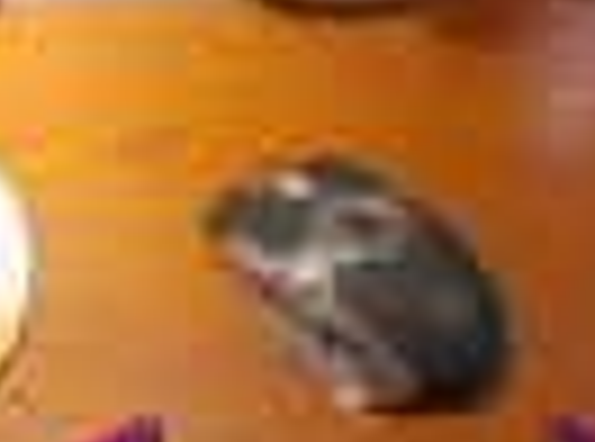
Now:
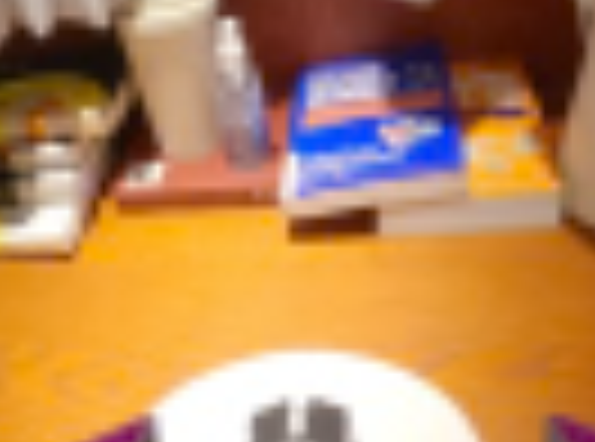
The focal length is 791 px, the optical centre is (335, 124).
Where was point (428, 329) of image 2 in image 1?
[21, 106]
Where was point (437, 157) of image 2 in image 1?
out of view
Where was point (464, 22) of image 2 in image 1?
out of view
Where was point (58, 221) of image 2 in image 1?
out of view
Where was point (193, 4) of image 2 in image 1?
out of view
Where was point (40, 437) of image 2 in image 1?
out of view
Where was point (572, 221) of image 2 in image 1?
out of view
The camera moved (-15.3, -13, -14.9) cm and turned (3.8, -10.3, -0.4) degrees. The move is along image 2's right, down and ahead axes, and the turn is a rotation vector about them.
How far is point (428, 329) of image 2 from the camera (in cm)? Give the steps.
Match in image 1: (21, 106)
Lens distortion: too large to triangulate
Depth: about 54.6 cm
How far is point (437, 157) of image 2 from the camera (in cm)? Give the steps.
Match in image 1: out of view, so can't triangulate
Depth: about 61.6 cm
